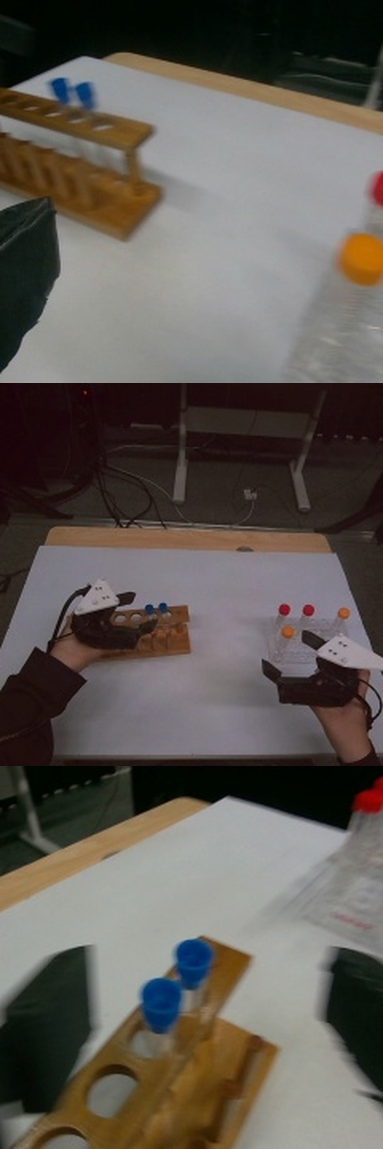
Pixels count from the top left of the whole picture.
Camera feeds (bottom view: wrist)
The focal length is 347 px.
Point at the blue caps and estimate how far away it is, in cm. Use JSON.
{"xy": [162, 1002], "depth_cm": 13.3}
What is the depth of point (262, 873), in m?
0.427
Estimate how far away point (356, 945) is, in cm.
33.7
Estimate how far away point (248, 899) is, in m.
0.388
